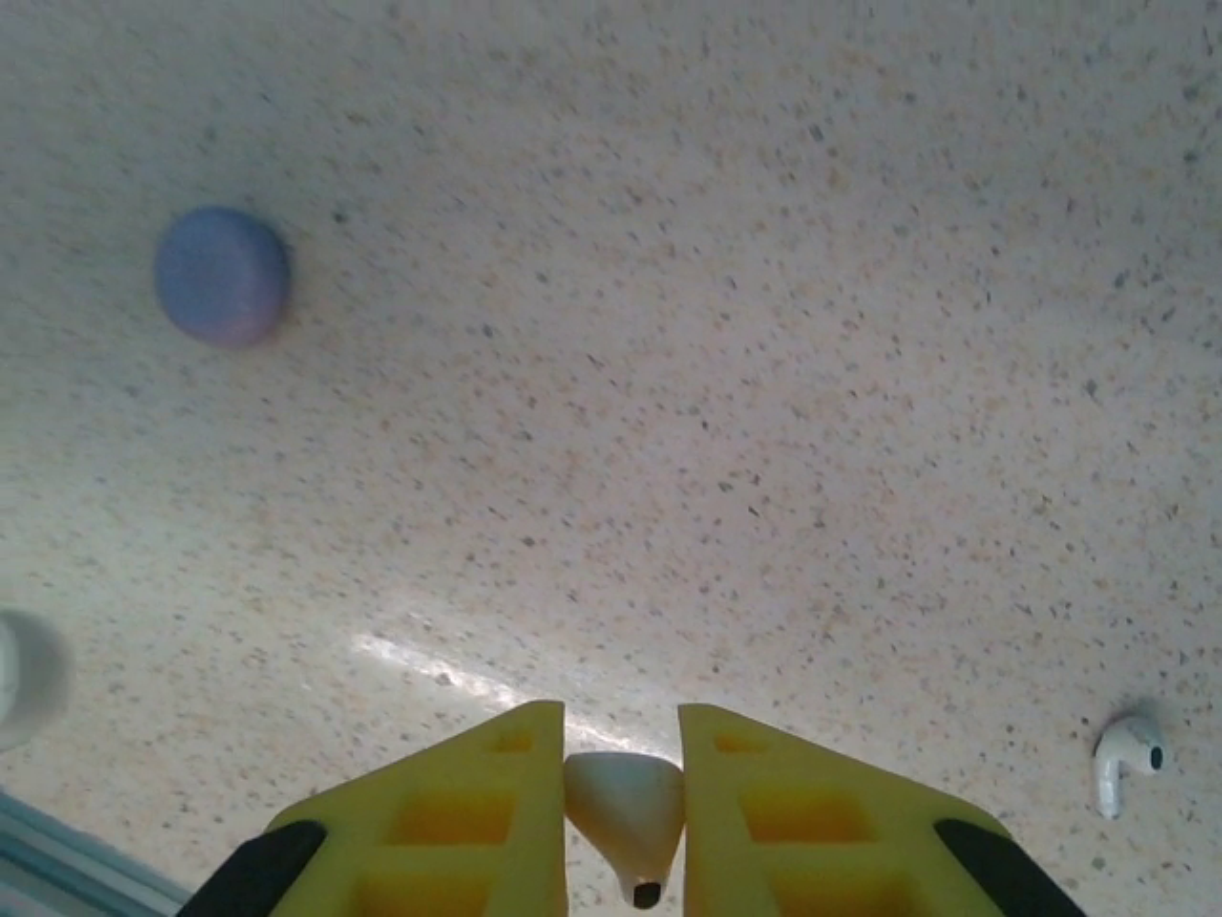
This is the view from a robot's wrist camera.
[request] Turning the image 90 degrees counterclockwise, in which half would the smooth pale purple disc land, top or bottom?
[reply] Bottom.
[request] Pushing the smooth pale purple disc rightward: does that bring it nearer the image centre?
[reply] Yes.
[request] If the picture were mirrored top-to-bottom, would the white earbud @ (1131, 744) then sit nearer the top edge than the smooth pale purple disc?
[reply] Yes.
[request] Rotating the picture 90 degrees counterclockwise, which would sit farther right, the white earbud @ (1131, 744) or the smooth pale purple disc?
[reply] The white earbud.
